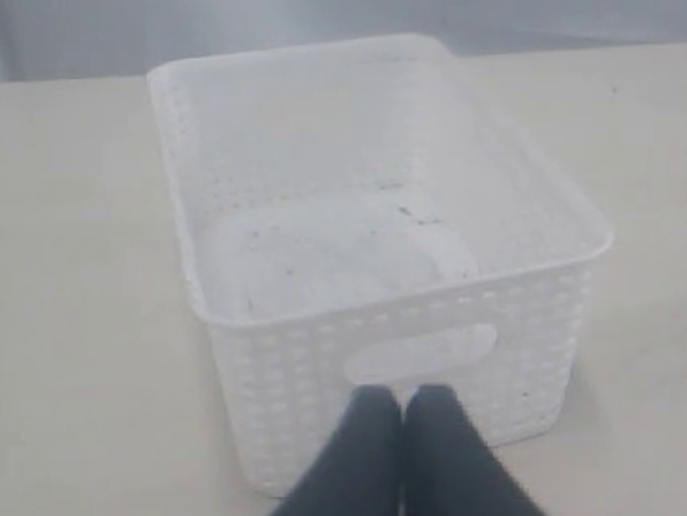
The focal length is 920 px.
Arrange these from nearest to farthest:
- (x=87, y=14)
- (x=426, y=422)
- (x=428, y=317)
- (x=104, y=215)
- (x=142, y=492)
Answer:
(x=426, y=422) → (x=428, y=317) → (x=142, y=492) → (x=104, y=215) → (x=87, y=14)

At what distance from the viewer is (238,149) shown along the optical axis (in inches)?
19.05

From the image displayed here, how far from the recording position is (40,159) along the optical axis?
1.896 feet

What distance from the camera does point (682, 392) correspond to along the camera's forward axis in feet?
1.25

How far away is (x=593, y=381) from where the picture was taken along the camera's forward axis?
390 mm

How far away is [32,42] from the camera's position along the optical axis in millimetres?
819

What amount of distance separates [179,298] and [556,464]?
19.8 centimetres

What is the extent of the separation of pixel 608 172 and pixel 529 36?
0.38 meters

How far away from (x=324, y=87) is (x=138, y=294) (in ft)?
0.46

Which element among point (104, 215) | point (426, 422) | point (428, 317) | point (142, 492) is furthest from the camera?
point (104, 215)

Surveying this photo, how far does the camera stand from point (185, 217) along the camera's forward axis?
34.5 centimetres

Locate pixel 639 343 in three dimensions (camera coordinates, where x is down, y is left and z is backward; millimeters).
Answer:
(38, -132, -408)

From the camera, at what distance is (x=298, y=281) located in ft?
1.49

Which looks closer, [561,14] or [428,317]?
[428,317]

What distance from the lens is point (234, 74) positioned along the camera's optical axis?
0.46 meters

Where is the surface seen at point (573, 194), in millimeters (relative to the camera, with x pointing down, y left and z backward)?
(-23, -84, -335)

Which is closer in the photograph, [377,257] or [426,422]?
[426,422]

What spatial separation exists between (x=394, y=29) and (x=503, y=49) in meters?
0.11

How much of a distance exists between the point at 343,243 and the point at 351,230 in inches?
0.49

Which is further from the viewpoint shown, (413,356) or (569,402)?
(569,402)

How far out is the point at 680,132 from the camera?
0.57 metres

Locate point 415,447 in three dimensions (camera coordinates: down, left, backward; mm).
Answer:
(20, -8, -98)

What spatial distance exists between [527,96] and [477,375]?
0.34 meters
